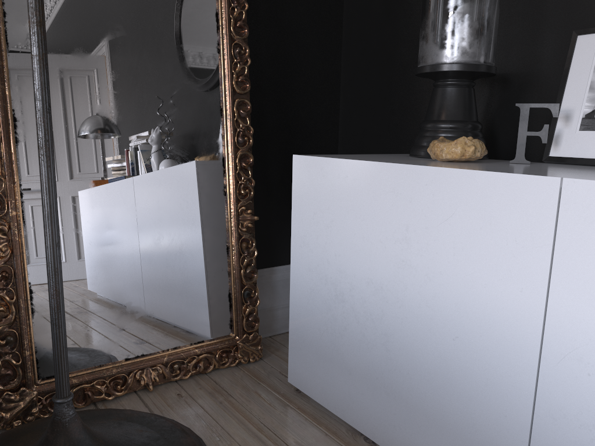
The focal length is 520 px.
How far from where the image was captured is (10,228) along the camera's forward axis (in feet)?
5.28

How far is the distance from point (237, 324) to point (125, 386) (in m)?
0.49

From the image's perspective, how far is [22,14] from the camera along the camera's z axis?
160cm

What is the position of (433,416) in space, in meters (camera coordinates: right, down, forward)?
(0.36, 0.48, 1.36)

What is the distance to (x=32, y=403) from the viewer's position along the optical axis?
5.51ft

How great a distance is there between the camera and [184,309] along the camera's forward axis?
6.55ft

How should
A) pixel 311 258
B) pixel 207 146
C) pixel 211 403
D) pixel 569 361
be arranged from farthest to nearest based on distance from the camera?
pixel 207 146 > pixel 211 403 > pixel 311 258 > pixel 569 361

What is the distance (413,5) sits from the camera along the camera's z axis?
6.88 ft

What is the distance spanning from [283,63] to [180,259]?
989 millimetres

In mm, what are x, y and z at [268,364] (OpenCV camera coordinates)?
(-121, 553, 2173)

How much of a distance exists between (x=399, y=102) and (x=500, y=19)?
527mm

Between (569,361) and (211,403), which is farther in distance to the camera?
(211,403)

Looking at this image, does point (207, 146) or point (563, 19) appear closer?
point (563, 19)

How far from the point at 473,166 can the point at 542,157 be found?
543 millimetres

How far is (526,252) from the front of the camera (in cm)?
110

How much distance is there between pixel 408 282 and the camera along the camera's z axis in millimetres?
1382

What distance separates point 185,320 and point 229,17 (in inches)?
46.4

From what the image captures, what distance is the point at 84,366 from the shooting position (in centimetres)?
179

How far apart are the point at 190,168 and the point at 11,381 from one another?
936mm

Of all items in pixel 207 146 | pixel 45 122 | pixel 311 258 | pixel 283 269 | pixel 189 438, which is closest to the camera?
pixel 45 122

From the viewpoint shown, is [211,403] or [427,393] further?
[211,403]

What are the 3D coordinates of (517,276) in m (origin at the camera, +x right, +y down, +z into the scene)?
(0.48, 0.09, 1.12)

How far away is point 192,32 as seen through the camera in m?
1.92
